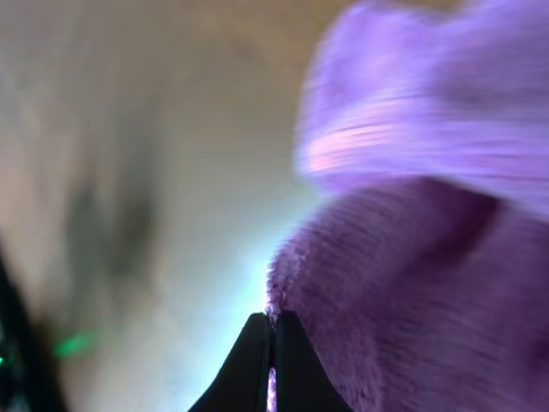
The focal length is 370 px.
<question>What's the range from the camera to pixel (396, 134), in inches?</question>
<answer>About 6.4 inches.</answer>
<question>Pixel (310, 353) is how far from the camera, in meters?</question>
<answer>About 0.070 meters.</answer>
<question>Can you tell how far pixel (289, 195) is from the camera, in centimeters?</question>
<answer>About 22.2 centimeters.</answer>
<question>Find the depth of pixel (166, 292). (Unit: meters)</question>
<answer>About 0.282 meters.</answer>
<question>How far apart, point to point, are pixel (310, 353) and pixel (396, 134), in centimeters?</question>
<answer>About 11.9 centimeters.</answer>
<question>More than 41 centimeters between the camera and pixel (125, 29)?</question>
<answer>No.</answer>
